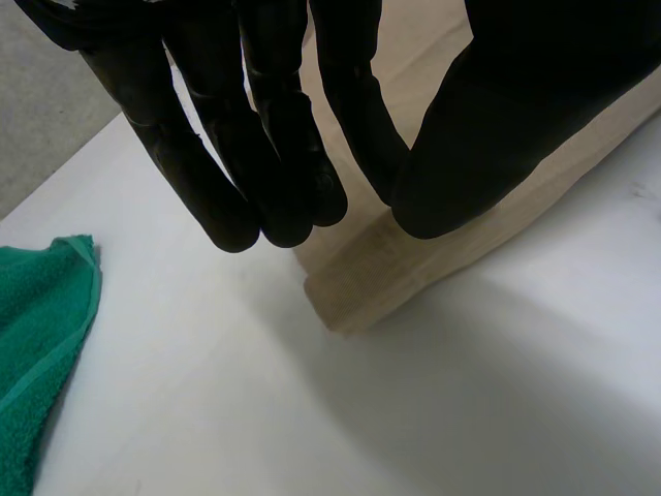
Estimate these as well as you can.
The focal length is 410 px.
Guess how far the spot at pixel x=38, y=377 is from the lens. Report lengths in mm. Tell me briefly.
Answer: The depth at the spot at pixel x=38, y=377 is 230 mm.
How far off is the spot at pixel x=74, y=246 from whoever took this picture in mm? Use a full sentence.
Answer: The spot at pixel x=74, y=246 has a depth from the camera of 308 mm.
Tell me the distance from the viewpoint to the spot at pixel x=359, y=337. Report lengths in mm. Use a full sentence.
Answer: In camera coordinates, the spot at pixel x=359, y=337 has a depth of 176 mm.
Need to know if the spot at pixel x=46, y=405 is further from the camera than the spot at pixel x=477, y=269. Reply YES or NO.
Answer: YES.
Depth of the spot at pixel x=558, y=234 from the viewer in mm? Use a full sentence.
Answer: Seen from the camera, the spot at pixel x=558, y=234 lies at a depth of 161 mm.
At what distance from the camera does the spot at pixel x=70, y=321 appear in mm? Tell me briefly.
Answer: The spot at pixel x=70, y=321 sits 268 mm from the camera.
